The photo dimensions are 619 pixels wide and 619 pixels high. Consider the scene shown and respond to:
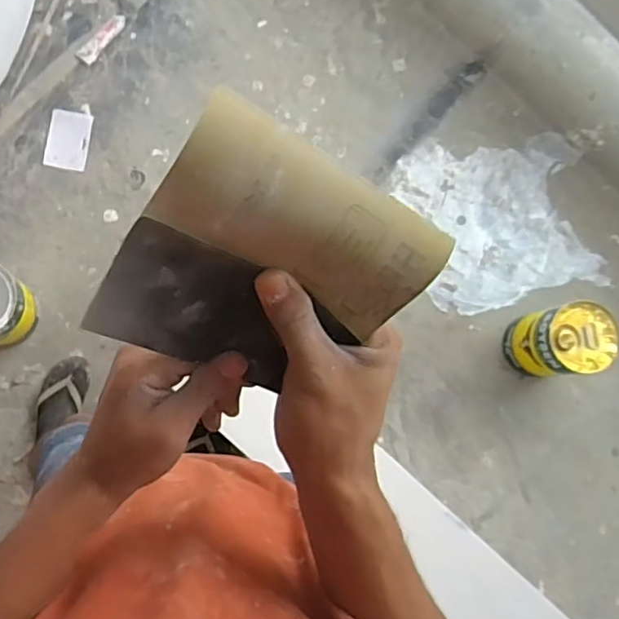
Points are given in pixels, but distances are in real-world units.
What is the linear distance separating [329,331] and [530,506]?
1.452 metres

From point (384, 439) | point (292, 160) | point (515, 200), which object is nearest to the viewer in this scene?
point (292, 160)

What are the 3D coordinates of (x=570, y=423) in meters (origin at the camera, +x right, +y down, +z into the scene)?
(0.685, 0.308, 1.637)

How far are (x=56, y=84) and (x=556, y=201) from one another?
1.382 metres

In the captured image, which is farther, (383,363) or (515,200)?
(515,200)

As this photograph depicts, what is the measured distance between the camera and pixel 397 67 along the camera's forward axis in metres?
1.685

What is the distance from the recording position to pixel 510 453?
158.5 centimetres

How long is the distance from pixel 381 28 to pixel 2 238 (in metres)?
1.166

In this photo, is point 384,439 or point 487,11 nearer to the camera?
point 384,439

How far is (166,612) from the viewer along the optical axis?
0.307 meters

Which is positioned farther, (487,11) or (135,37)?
(487,11)

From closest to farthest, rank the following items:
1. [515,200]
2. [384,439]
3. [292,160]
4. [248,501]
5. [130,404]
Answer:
[292,160] → [130,404] → [248,501] → [384,439] → [515,200]

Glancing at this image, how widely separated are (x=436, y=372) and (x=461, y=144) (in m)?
0.628

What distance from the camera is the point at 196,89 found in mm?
1561

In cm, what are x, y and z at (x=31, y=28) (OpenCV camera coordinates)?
(-71.3, -71.9, 147.5)

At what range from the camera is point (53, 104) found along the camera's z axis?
57.50 inches

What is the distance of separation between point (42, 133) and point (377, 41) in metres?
0.934

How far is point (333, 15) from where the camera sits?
1689 mm

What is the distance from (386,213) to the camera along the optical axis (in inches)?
11.53

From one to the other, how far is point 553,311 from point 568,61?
78.1 cm

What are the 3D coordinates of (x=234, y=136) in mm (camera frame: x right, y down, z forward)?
(-33, -75, 259)

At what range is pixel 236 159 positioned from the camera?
10.33 inches

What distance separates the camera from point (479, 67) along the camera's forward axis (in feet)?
5.627
